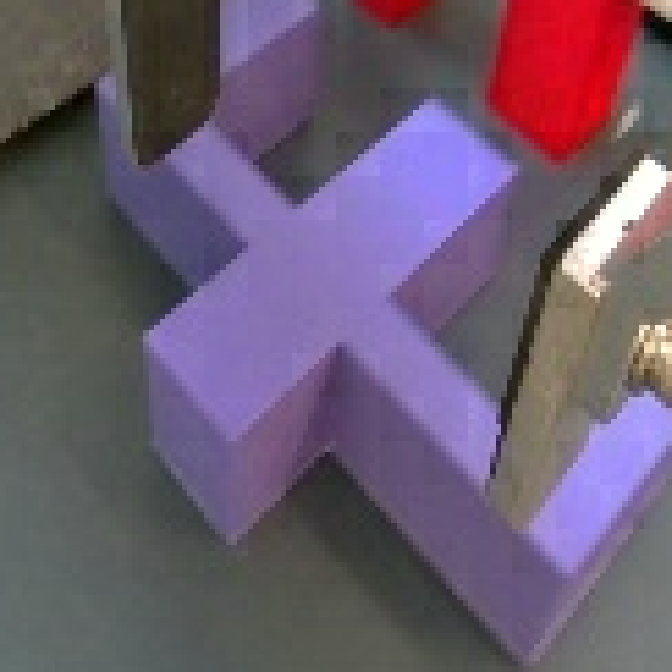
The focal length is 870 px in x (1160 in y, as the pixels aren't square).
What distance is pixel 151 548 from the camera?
19.8 cm

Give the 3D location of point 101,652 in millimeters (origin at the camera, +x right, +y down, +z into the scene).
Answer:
(-52, 53, 184)

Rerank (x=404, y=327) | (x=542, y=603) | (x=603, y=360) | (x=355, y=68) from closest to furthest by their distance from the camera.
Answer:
(x=603, y=360), (x=542, y=603), (x=404, y=327), (x=355, y=68)

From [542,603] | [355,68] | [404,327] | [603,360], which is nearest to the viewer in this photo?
[603,360]

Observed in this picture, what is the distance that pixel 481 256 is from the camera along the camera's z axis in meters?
0.241

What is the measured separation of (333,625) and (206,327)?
2.29 inches

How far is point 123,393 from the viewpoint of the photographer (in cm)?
22.1

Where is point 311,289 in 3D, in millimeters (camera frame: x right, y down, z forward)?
(-6, -8, 204)

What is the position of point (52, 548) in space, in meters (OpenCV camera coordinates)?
(-0.067, 0.037, 0.196)

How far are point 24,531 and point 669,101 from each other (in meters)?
0.235

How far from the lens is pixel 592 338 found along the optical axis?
11.4 centimetres

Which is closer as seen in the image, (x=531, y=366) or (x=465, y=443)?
(x=531, y=366)

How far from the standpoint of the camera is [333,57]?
301mm

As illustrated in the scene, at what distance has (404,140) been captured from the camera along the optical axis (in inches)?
9.25

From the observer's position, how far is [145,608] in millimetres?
191

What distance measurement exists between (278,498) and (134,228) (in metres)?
0.082

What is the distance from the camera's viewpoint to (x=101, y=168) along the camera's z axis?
0.262m

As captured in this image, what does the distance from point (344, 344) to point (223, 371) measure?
28mm

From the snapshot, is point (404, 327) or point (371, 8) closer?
point (404, 327)

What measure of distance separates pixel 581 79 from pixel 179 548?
15.9 centimetres

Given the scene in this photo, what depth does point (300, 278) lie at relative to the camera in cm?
20.6

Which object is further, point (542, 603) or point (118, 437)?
point (118, 437)

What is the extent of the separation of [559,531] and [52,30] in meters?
0.186
